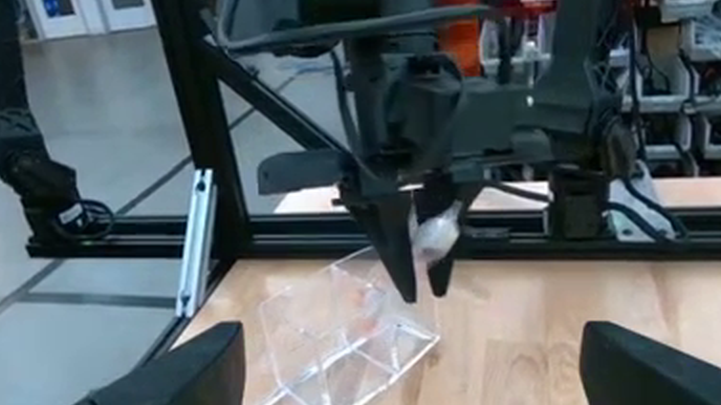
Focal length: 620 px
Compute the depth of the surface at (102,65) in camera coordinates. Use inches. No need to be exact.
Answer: 205 inches
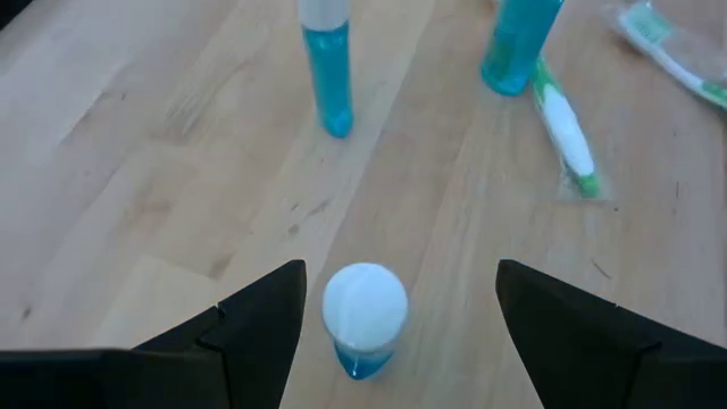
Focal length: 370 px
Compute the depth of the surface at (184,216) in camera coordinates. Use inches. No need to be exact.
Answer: 8 inches
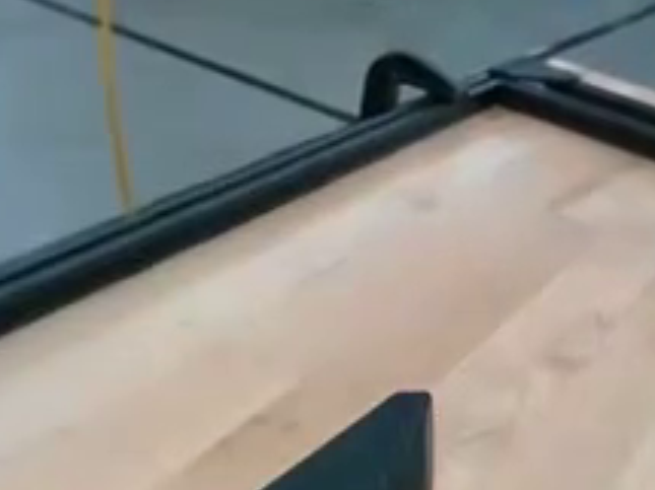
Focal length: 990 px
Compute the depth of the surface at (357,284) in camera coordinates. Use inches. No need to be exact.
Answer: 21 inches
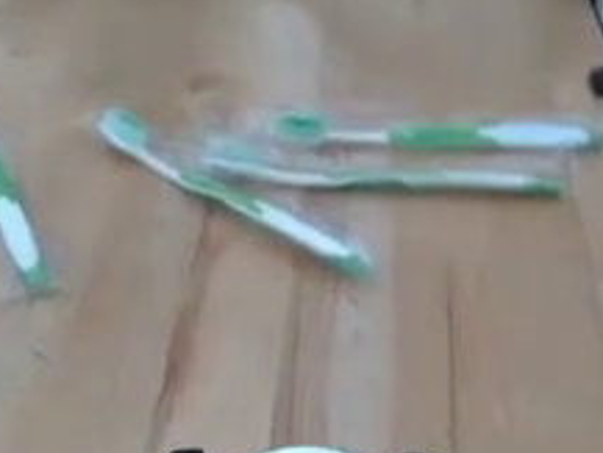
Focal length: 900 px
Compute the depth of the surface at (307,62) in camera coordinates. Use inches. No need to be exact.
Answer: 23 inches
